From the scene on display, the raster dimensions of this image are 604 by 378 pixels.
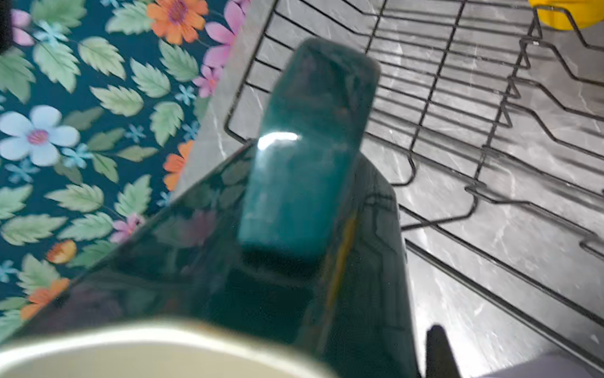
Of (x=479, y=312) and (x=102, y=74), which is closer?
(x=479, y=312)

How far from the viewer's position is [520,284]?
11.01 inches

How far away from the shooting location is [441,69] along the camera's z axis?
0.354 metres

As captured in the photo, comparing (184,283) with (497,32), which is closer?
(184,283)

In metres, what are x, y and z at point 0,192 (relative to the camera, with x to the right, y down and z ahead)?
(-0.423, -0.006, 0.699)

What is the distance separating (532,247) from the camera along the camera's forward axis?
0.899 ft

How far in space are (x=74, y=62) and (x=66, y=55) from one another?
0.49 inches

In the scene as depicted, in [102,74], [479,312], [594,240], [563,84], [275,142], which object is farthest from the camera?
[102,74]

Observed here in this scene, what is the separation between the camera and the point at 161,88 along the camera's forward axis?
746 millimetres

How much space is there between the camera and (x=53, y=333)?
65mm

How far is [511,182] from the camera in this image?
0.291m

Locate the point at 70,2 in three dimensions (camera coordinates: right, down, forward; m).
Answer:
(-0.331, -0.265, 0.635)

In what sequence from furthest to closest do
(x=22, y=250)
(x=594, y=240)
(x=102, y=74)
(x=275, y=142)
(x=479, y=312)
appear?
1. (x=22, y=250)
2. (x=102, y=74)
3. (x=479, y=312)
4. (x=594, y=240)
5. (x=275, y=142)

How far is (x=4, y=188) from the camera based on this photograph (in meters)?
0.698

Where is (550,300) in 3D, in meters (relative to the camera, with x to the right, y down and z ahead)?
(0.191, 0.083, 0.261)

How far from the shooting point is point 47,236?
29.77 inches

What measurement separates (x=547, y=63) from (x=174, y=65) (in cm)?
64.8

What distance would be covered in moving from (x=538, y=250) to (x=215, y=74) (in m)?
0.677

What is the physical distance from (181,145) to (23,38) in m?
0.266

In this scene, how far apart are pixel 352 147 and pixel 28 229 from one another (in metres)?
0.795

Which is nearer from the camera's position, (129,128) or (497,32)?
(497,32)

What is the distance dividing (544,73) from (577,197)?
10.6cm

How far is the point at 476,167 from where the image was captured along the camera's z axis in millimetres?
311
